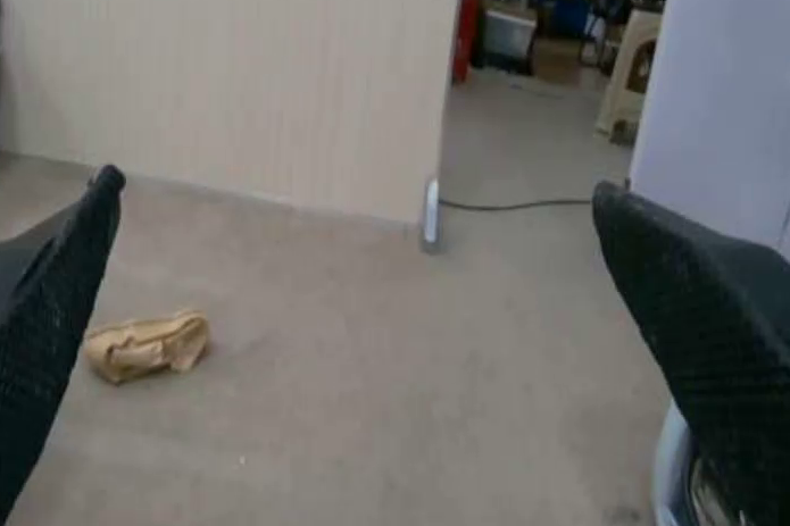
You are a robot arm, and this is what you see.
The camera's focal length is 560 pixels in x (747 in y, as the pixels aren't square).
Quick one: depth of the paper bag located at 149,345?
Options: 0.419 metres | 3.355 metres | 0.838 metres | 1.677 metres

0.838 metres

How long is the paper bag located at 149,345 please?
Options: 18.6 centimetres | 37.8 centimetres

18.6 centimetres

